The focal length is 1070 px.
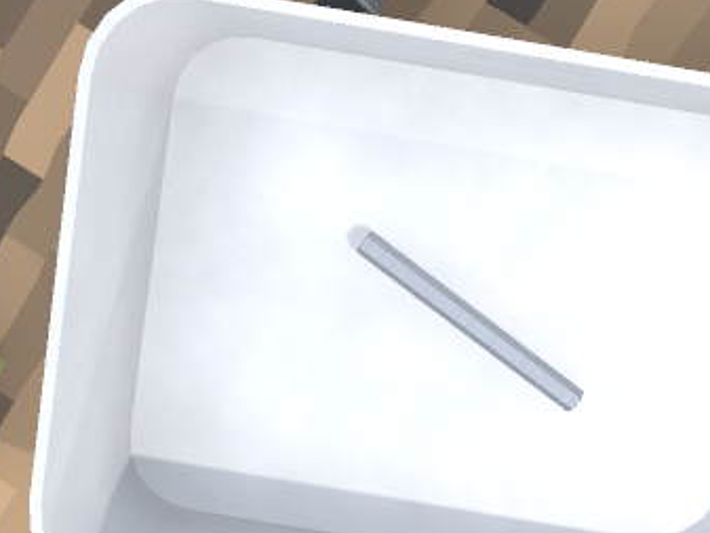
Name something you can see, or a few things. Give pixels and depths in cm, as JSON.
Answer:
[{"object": "bin", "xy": [614, 243], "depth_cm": 33.2}]

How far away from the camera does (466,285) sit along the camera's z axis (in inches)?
13.29

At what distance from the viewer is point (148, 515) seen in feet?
1.104

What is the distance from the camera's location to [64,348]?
278mm

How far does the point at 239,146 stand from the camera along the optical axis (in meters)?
0.341

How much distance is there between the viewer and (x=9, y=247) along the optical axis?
1.162 feet

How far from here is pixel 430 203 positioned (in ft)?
1.104

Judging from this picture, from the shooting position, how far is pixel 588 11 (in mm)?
330

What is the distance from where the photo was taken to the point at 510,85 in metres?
0.331
